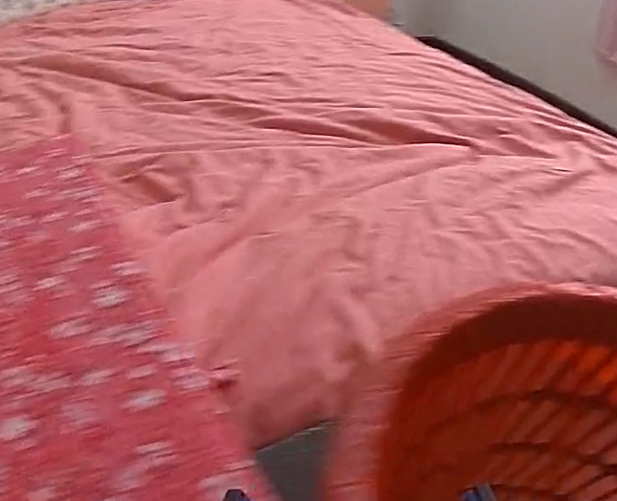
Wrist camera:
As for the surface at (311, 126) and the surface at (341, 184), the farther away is the surface at (311, 126).
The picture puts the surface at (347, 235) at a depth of 72.4 centimeters.
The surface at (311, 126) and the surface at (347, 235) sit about 37.2 centimeters from each other.
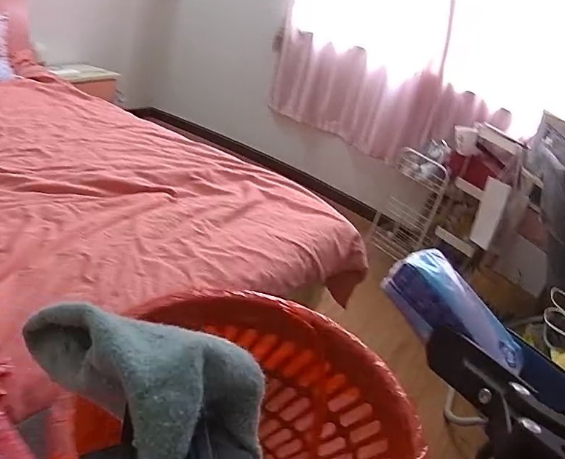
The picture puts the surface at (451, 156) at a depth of 181.9 centimeters.
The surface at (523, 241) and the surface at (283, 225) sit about 114.6 centimeters from each other.
